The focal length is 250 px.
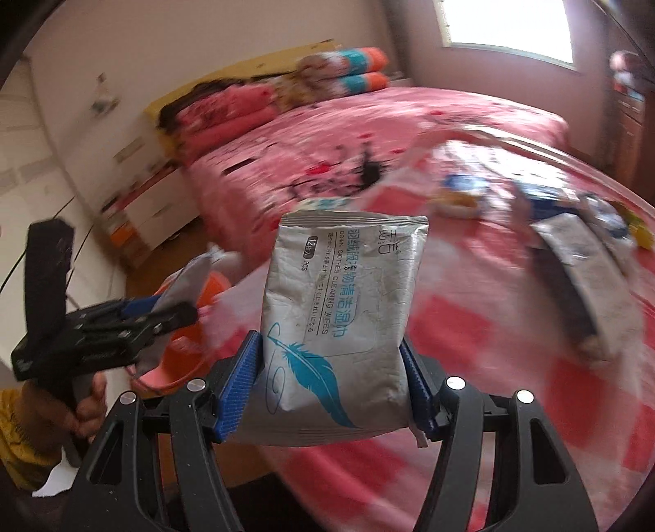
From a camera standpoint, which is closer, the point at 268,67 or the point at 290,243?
the point at 290,243

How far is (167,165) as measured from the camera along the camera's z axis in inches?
60.79

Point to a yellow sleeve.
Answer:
(26, 453)

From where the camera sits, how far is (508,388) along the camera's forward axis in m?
0.119

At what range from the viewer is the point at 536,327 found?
5.37 inches

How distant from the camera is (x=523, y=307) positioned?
0.150m

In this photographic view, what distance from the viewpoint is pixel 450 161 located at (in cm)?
30.7

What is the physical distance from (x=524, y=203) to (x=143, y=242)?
2023 millimetres

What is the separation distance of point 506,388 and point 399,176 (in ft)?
0.887

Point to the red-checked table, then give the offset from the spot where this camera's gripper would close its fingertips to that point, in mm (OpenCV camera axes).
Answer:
(491,327), offset (114, 4, 21)

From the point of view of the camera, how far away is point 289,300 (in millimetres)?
112

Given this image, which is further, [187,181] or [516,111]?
[187,181]

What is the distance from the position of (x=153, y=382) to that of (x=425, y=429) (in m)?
0.385

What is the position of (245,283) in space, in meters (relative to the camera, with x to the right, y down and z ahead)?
(-0.086, 0.012, 0.246)

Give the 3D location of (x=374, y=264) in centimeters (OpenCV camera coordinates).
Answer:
(2.1, -0.3, 11.7)

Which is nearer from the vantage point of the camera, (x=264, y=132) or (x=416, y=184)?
(x=416, y=184)

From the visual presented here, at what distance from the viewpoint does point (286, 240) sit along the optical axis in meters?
0.138

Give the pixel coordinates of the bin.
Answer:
[184, 356]

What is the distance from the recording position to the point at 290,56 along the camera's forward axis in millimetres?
1621

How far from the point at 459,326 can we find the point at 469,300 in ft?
0.081
